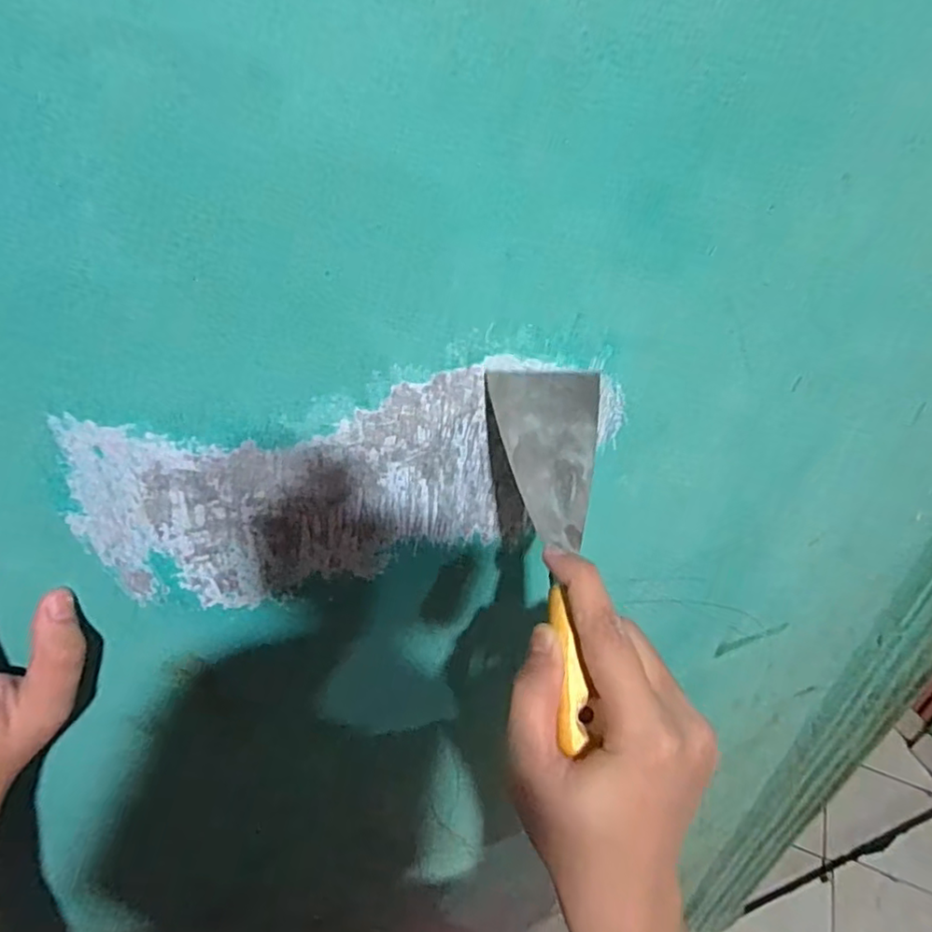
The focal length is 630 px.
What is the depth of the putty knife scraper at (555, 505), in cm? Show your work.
Edge pixels: (564, 371), (564, 754)
Physical span ≈ 16.5 cm
Apparent span = 754 - 371 = 383 px
Distance = focal length * physical span / apparent span = 630 * 16.5 / 383 = 27.1 cm
